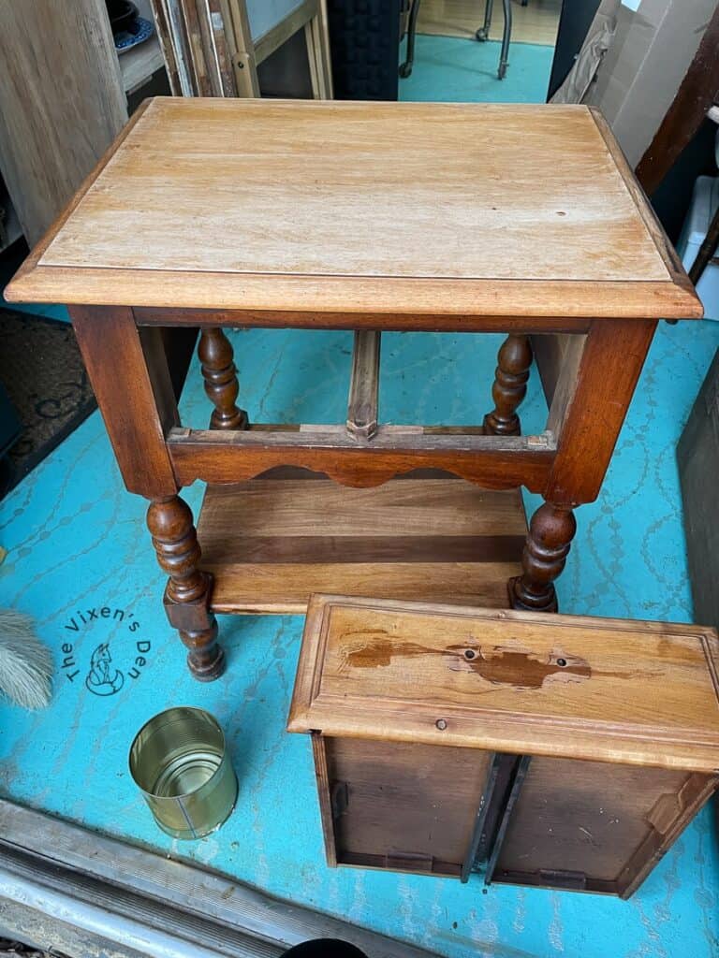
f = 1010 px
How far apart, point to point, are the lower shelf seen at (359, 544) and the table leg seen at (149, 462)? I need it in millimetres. Straight line: 290 mm.
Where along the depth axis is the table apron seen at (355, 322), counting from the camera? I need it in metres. 0.788 m.
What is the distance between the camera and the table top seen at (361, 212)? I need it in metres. It's about 0.803 m away.
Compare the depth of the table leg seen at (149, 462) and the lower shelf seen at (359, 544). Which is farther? The farther one is the lower shelf.
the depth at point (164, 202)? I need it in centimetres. Roughly 81.3 cm from the viewpoint.
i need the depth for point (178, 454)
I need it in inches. Estimated at 34.9 in.
